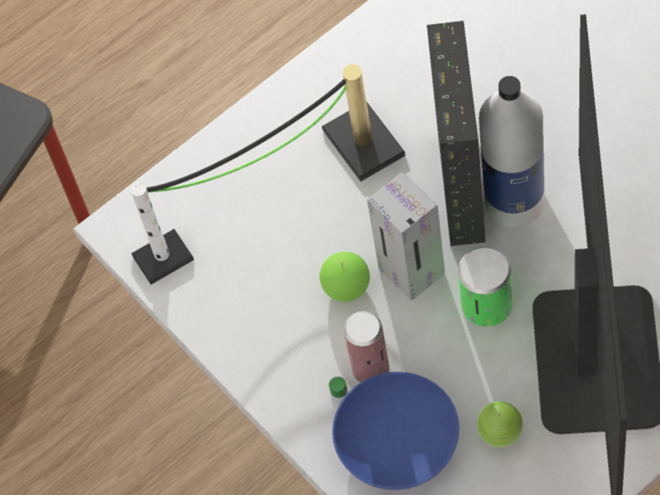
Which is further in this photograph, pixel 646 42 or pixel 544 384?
pixel 646 42

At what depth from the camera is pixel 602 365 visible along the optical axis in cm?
267.8

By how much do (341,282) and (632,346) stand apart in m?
0.42

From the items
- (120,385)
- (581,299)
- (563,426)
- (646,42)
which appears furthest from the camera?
(120,385)

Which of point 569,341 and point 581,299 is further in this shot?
point 569,341

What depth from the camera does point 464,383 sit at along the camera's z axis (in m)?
2.89

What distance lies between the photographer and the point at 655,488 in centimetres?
371.7

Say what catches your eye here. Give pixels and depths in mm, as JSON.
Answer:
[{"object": "can", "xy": [365, 345], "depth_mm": 2788}]

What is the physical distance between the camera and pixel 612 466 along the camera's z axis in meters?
2.61

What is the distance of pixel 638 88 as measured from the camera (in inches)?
121.75

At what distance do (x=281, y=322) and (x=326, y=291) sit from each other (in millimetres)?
83

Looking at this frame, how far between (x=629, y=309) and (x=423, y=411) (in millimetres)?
327

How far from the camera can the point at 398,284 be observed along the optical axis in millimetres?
2959

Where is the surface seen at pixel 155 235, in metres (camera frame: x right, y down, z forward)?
(-0.250, -0.017, 2.951)

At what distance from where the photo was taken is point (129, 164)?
4.16m

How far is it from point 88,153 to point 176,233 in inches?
46.77

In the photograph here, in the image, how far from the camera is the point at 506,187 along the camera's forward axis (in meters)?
2.90

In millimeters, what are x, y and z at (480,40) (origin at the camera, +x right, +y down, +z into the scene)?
(231, -317, 3162)
